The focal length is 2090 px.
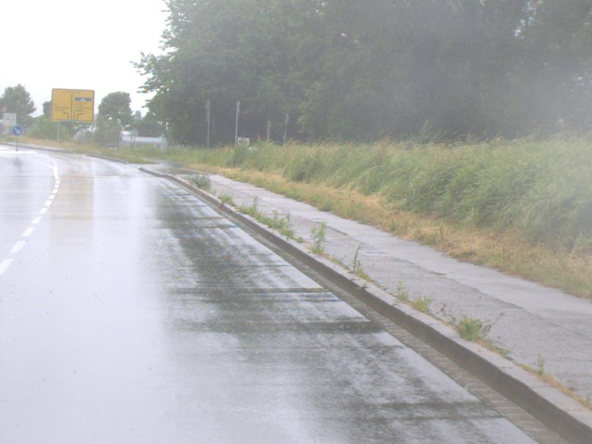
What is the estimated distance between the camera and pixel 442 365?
1460cm

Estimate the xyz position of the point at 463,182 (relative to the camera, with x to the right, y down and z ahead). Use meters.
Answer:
(2.82, -0.66, 35.42)

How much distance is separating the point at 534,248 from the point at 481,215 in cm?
419

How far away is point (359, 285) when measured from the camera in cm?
2168

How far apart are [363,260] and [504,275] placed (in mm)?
2022

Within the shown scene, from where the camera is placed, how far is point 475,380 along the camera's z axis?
1389cm

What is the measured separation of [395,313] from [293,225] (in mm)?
14377

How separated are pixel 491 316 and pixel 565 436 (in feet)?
21.5

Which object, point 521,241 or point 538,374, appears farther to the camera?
point 521,241

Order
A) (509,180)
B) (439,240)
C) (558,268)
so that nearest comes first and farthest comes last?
(558,268), (439,240), (509,180)

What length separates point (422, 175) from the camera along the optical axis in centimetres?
4288

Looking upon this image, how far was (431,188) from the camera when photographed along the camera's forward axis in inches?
1452

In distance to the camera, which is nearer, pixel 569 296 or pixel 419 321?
pixel 419 321

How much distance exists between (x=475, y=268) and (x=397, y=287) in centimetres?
372

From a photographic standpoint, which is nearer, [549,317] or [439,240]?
[549,317]

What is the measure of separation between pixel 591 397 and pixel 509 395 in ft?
3.43

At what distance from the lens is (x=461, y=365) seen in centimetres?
1483

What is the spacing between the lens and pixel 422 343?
52.7 feet

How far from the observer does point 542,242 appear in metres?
26.1

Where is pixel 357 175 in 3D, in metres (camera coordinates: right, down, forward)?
(1.49, -1.10, 50.54)

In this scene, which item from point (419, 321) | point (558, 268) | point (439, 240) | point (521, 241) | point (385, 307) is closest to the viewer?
point (419, 321)

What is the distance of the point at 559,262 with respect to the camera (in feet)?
78.9

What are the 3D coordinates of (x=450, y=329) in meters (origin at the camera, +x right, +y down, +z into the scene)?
(1.18, 0.82, 16.14)
